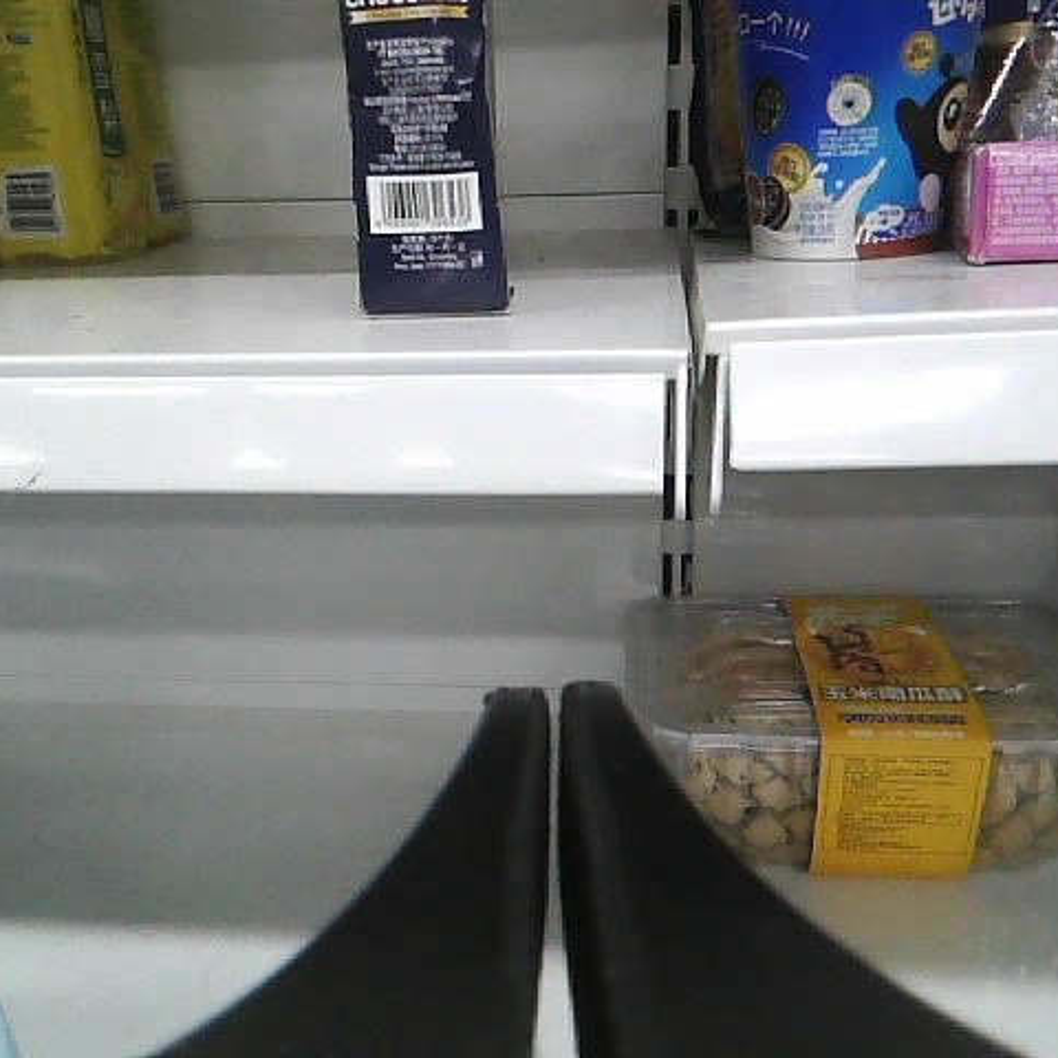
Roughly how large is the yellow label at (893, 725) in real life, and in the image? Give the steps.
Real size ≈ 14.7 cm
Edge pixels: (882, 598), (907, 873)
Size in pixels = √((907 - 882)² + (873 - 598)²) = 276 px
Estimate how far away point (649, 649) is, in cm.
57.5
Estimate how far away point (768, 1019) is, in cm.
6.1
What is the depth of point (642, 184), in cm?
57.3
